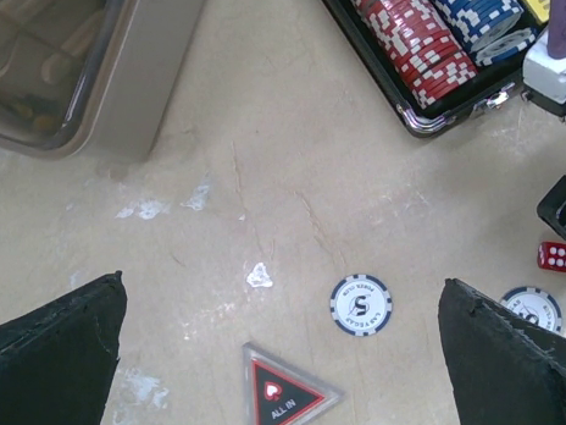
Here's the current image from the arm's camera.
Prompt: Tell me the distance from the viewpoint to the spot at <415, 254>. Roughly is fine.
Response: Close to 34 centimetres.

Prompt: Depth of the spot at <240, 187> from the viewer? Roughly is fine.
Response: Around 36 centimetres.

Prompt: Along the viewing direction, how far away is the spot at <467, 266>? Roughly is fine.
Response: Estimated at 33 centimetres.

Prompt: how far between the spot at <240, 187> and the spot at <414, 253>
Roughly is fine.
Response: About 12 centimetres apart.

